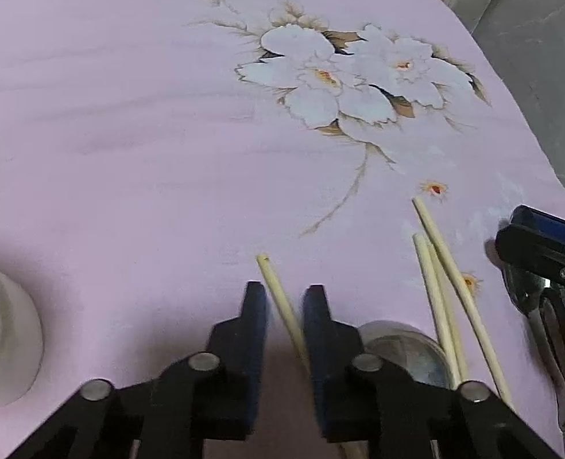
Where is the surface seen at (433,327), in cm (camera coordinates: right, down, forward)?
(6.1, 4.1, 13.2)

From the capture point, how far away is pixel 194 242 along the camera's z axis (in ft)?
0.435

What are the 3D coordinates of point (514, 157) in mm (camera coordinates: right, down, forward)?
(156, -46, 197)

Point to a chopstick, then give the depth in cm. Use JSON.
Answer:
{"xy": [275, 287], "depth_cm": 13.0}

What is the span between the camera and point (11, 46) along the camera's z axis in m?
0.161

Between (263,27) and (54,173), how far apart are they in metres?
0.163

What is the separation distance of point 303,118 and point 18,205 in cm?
14.4

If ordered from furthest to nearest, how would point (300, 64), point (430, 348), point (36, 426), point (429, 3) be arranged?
point (429, 3)
point (300, 64)
point (430, 348)
point (36, 426)

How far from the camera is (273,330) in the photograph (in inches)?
4.80

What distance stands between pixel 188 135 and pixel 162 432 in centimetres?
13.0

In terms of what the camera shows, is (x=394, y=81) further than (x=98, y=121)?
Yes

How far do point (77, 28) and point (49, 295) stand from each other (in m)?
0.178

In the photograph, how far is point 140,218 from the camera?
0.133m

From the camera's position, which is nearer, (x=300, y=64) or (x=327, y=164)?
(x=327, y=164)

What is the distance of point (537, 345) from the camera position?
5.27 inches

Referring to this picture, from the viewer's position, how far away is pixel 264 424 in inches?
4.18

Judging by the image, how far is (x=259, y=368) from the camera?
0.084 m

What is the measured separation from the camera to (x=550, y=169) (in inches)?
8.17
